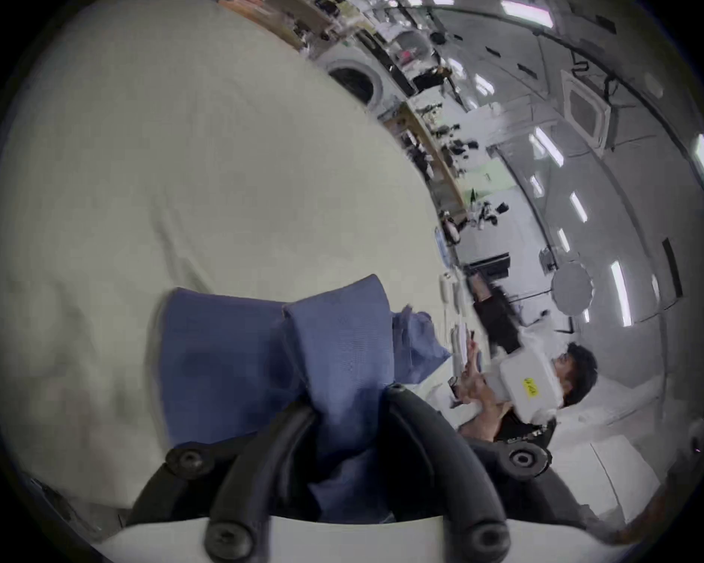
Along the viewing axis, the surface at [499, 190] lies beyond the surface at [320, 256] by 11.7 feet.
The camera is separated from the surface at [506, 171] by 12.4 feet.
The actual distance between the surface at [530, 258] and the surface at [184, 198] is close to 19.3 feet.
Looking at the surface at [184, 198] and the surface at [525, 264], the one further back is the surface at [525, 264].
